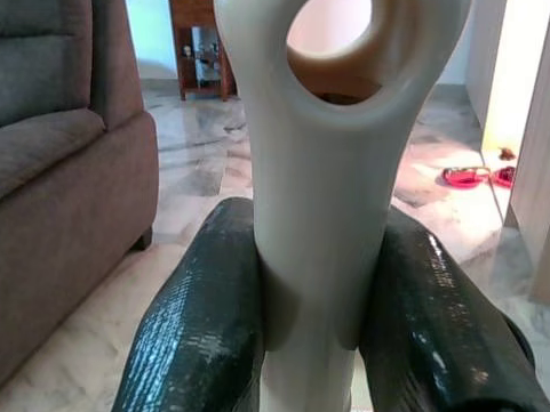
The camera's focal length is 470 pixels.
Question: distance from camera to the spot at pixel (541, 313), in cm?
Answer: Roughly 123.4 cm

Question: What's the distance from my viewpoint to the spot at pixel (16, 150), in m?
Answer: Roughly 0.940 m

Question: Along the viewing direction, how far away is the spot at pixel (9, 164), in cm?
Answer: Roughly 91.5 cm

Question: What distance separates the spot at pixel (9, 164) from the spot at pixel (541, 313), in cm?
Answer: Roughly 131.4 cm

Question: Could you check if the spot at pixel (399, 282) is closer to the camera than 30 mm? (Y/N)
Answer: N

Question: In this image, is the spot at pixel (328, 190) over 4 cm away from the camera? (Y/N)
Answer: Y

